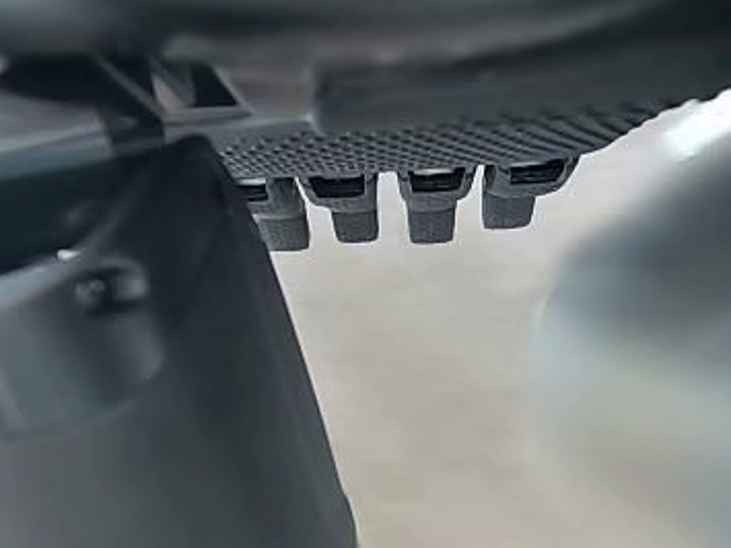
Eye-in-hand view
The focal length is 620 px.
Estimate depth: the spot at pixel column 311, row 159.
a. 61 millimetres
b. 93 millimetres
b
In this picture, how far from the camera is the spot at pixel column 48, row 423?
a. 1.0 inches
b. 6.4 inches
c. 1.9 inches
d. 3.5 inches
c
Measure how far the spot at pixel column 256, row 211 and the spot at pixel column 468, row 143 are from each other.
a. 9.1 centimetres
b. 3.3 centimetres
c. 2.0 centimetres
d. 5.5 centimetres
d
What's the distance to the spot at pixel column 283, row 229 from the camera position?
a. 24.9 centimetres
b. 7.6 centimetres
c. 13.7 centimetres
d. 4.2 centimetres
c
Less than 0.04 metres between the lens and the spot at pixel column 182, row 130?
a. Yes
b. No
b
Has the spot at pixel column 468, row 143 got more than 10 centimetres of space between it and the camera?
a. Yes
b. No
b
